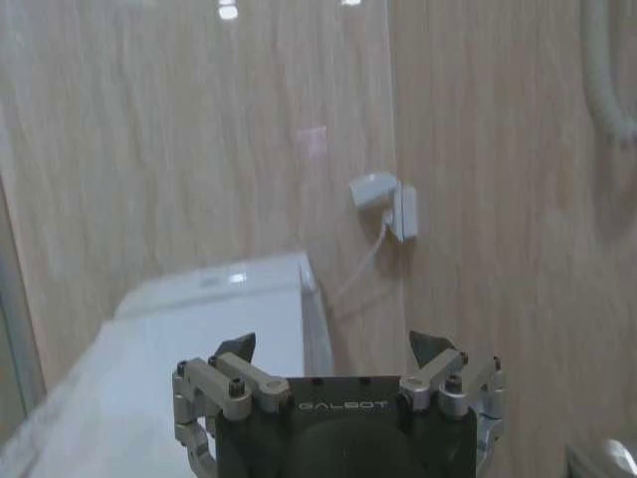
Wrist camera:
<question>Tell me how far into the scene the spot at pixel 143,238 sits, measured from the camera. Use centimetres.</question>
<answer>Close to 82.0 centimetres.</answer>
